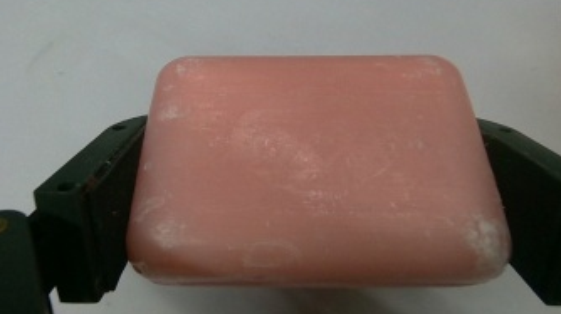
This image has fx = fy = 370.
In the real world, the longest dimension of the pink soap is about 6.9 cm.
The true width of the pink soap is 4.7 cm.
